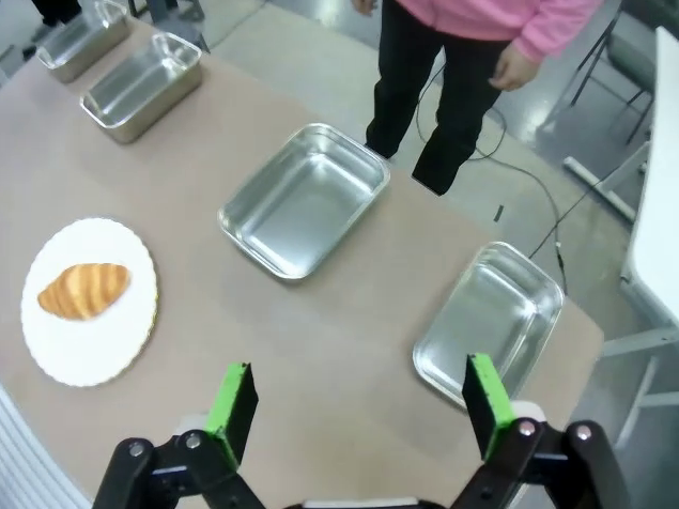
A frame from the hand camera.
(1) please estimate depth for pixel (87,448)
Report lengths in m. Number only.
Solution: 0.362
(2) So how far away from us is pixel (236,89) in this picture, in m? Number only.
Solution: 0.544
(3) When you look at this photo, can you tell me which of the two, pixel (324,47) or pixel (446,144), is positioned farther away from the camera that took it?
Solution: pixel (324,47)
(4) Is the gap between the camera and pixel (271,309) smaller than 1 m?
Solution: yes
